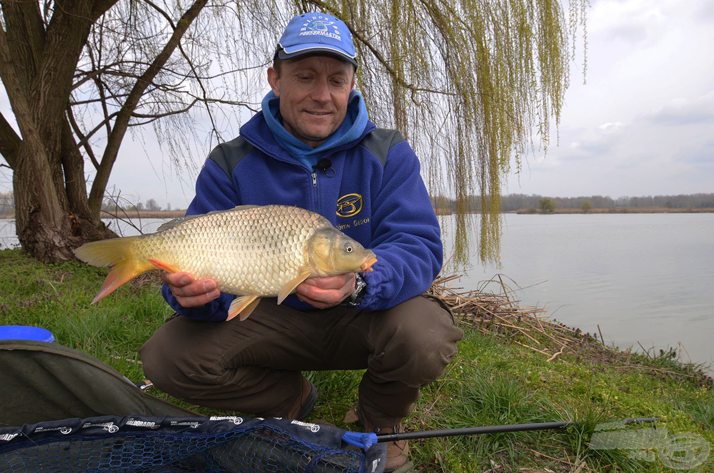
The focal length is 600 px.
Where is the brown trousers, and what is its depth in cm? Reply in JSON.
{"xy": [303, 346], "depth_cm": 133.4}
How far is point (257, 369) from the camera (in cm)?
135.5
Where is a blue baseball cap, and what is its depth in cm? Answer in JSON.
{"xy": [316, 37], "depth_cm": 136.5}
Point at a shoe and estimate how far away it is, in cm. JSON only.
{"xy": [304, 401], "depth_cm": 143.8}
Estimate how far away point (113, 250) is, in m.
1.137
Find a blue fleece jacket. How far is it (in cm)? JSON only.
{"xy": [338, 198], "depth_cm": 139.9}
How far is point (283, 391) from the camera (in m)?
1.379
